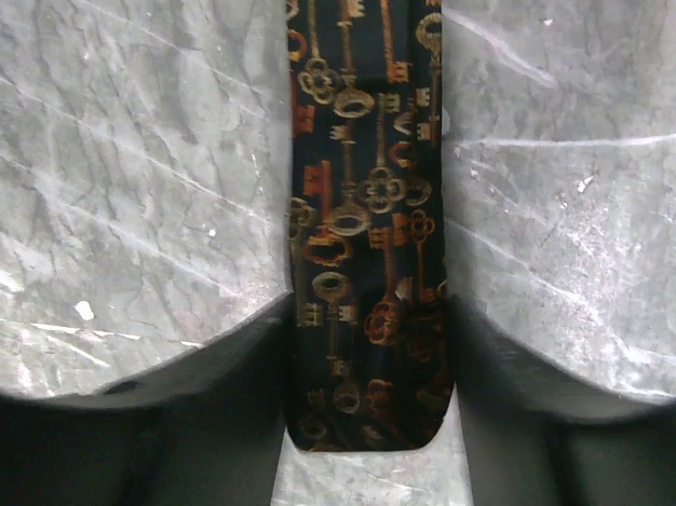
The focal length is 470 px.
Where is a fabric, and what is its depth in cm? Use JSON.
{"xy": [372, 382], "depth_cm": 12.3}
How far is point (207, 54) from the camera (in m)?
0.14
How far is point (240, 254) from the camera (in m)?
0.15
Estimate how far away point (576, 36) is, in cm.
12.5
